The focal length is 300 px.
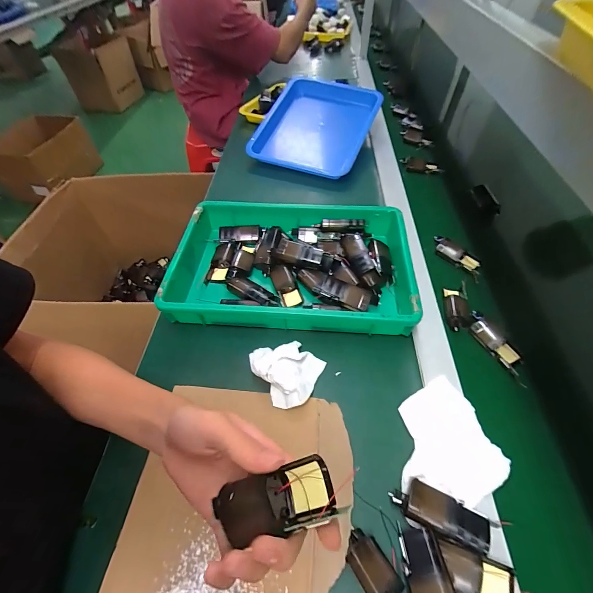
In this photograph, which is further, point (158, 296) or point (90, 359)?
point (158, 296)

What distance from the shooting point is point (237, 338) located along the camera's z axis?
451 millimetres

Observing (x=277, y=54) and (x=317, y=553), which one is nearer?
(x=317, y=553)

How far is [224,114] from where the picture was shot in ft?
4.19

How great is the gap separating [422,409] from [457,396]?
0.176ft

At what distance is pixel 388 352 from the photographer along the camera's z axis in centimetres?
43.5

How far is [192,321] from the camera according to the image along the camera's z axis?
0.46m

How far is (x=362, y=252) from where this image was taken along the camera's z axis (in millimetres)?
499

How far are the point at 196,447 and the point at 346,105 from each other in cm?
92.9

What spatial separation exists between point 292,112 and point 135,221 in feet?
2.07

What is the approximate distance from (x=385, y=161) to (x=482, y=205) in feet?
1.04

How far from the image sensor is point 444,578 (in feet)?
0.86

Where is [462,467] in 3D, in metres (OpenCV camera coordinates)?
(0.188, 0.193, 0.342)

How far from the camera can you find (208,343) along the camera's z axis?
45.3 centimetres

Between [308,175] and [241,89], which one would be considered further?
[241,89]

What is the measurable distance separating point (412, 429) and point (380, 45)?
173.2cm

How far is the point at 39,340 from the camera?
1.167ft

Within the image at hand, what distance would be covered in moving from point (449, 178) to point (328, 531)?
784 millimetres

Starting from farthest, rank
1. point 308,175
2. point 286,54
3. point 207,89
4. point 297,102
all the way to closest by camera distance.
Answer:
1. point 207,89
2. point 286,54
3. point 297,102
4. point 308,175

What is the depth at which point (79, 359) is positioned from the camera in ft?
1.10

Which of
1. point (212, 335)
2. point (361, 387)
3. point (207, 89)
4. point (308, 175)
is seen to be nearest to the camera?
point (361, 387)

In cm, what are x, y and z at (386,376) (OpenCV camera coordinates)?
(12.3, 10.9, 41.3)

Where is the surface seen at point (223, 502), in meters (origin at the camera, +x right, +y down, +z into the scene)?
(-0.050, 0.141, 0.207)
